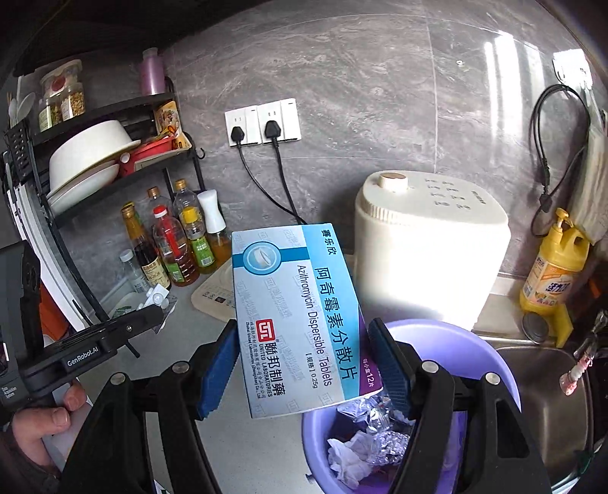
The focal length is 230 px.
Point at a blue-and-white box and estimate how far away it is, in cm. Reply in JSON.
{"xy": [304, 344], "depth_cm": 10.3}
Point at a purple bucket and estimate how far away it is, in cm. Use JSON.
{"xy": [465, 355], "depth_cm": 18.3}
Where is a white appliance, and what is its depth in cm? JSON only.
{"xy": [431, 237], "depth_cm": 20.2}
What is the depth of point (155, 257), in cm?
50.9
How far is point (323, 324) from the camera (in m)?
0.109
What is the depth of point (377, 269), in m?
0.256
